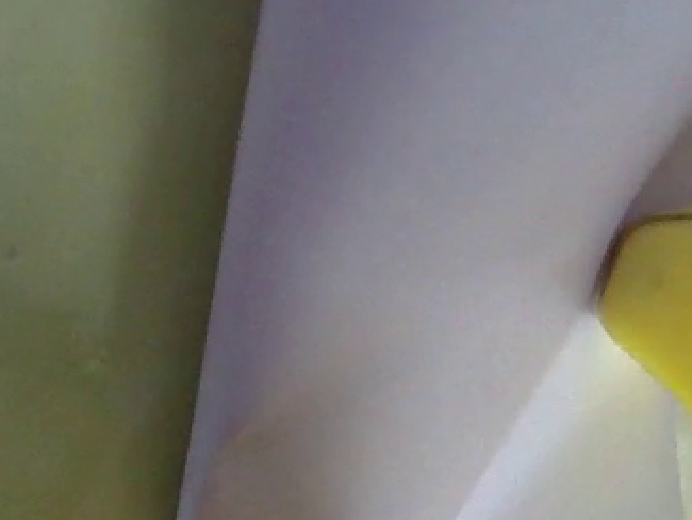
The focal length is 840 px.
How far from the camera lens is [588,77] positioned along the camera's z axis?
93 millimetres

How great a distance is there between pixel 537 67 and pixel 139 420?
0.170 feet

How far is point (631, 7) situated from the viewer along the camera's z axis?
0.313ft

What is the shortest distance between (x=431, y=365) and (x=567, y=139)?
0.029m

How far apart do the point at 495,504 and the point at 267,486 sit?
0.046 m

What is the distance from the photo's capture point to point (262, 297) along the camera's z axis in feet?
0.220

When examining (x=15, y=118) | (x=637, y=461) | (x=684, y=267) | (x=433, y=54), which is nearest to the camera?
(x=15, y=118)

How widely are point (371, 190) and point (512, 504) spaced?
0.197 ft

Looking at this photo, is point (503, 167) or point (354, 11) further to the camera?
point (503, 167)

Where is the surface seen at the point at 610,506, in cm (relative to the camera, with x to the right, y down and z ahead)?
(4.5, 4.2, 14.0)

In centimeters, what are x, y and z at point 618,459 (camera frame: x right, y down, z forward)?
(4.5, 3.3, 13.6)

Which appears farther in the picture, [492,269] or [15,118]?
[492,269]

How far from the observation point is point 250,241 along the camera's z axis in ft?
0.212

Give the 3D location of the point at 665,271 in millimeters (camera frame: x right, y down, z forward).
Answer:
(39, 2, 103)

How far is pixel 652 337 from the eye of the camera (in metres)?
0.104

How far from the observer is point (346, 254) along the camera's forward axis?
0.073m

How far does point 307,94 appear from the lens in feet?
0.211

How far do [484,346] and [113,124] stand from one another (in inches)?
2.14

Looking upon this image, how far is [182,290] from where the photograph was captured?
0.062m

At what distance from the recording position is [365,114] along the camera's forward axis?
0.228 ft

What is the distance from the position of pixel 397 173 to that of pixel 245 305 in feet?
0.062

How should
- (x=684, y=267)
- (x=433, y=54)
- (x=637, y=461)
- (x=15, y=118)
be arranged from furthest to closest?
(x=637, y=461)
(x=684, y=267)
(x=433, y=54)
(x=15, y=118)

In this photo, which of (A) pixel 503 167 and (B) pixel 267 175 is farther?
(A) pixel 503 167
